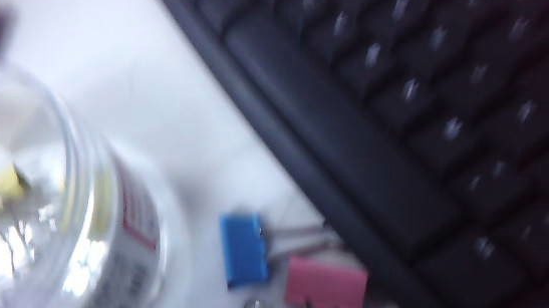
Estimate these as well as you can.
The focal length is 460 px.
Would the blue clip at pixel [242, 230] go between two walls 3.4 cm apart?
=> Yes.
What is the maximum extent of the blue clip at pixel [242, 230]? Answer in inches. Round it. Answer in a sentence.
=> Along its longest axis, the blue clip at pixel [242, 230] measures 1 in.
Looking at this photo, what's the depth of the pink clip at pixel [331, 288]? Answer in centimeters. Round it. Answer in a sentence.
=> The pink clip at pixel [331, 288] is at a depth of 15 cm.
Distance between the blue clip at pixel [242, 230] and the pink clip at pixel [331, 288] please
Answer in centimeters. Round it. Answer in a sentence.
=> The real-world distance between the blue clip at pixel [242, 230] and the pink clip at pixel [331, 288] is approximately 4 cm.
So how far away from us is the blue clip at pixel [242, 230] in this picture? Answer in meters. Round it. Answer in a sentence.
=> The distance between the lens and the blue clip at pixel [242, 230] is 0.16 m.
